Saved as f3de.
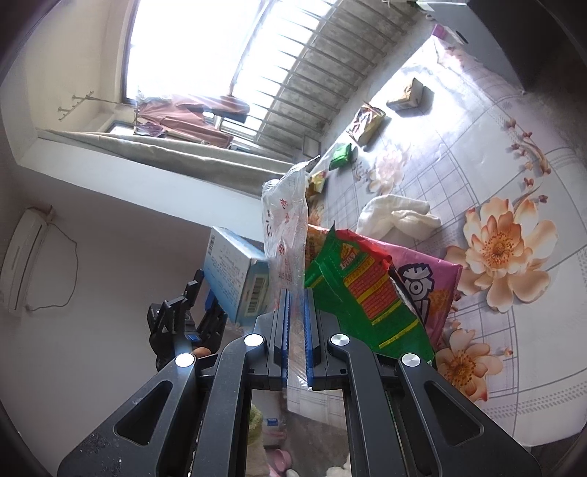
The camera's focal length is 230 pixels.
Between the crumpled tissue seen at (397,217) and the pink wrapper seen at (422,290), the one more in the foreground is the pink wrapper.
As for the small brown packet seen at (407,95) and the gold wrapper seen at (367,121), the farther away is the gold wrapper.
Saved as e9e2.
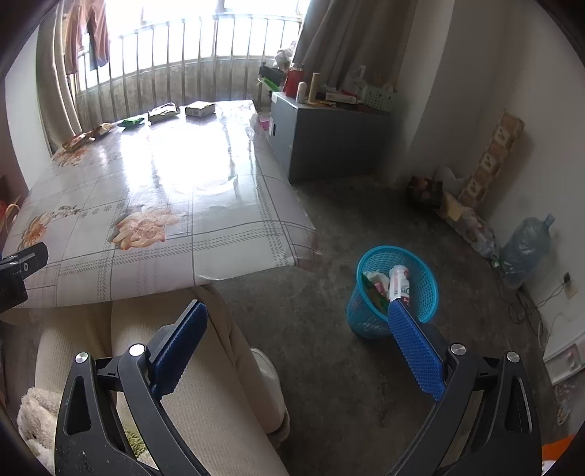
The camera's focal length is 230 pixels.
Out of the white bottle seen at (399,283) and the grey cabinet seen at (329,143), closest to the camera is the white bottle.
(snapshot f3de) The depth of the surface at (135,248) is 1.215 m.
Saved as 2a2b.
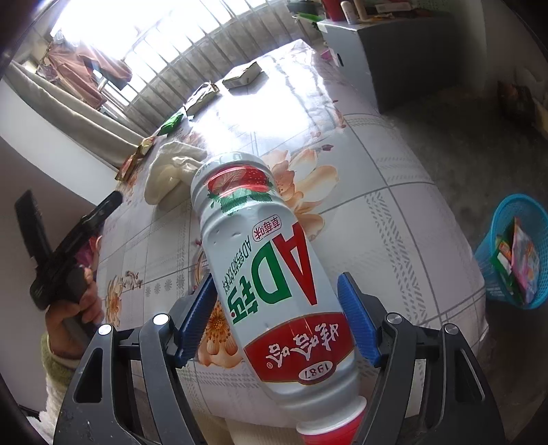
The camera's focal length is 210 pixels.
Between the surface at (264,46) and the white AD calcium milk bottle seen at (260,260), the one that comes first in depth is the white AD calcium milk bottle seen at (260,260).
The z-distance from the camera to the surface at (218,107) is 0.345 m.
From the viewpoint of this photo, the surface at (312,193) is 0.167 m away.
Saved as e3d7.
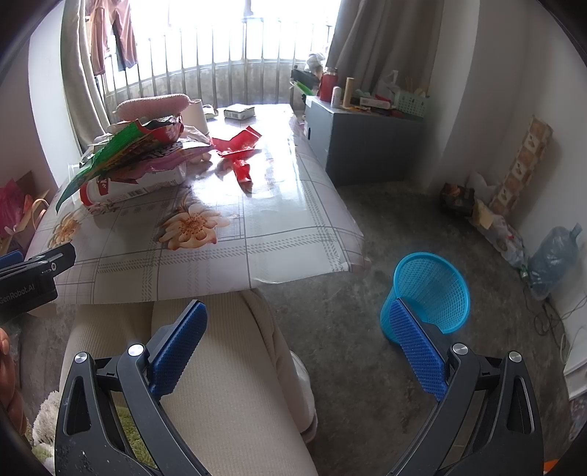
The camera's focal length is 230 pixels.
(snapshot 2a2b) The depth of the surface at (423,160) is 0.582 m.
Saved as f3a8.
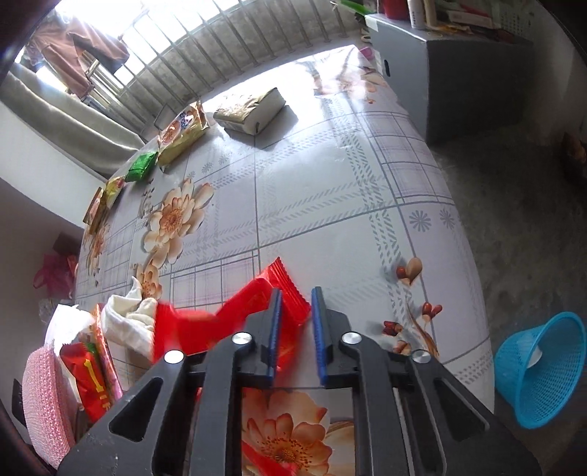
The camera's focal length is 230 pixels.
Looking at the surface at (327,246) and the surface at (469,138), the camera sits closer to the surface at (327,246).
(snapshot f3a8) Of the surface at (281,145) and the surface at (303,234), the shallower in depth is the surface at (303,234).
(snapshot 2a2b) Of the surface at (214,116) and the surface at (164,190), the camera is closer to the surface at (164,190).
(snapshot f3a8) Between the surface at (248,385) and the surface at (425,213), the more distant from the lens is the surface at (425,213).
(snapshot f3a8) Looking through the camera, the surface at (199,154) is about 0.244 m away.
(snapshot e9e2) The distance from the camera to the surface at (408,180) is 1.270 m.
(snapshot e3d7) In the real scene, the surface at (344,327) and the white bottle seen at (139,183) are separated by 0.643 m, point to point.
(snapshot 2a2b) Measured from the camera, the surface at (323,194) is 0.161 m away.
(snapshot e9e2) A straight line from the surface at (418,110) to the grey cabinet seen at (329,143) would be 0.547 m long.
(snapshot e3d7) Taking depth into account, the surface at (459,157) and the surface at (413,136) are 0.336 m apart.
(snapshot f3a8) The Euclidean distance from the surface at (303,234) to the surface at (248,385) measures 0.104 m.
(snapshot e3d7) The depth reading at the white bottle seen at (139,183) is 0.257 m.
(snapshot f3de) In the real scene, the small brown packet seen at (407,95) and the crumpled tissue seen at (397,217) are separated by 0.225 m, point to point.
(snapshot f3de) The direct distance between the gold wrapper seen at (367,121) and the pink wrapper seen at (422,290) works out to 0.373 m.
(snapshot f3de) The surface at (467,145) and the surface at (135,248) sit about 1.662 m from each other.
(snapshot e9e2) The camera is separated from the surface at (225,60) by 1.471 m.
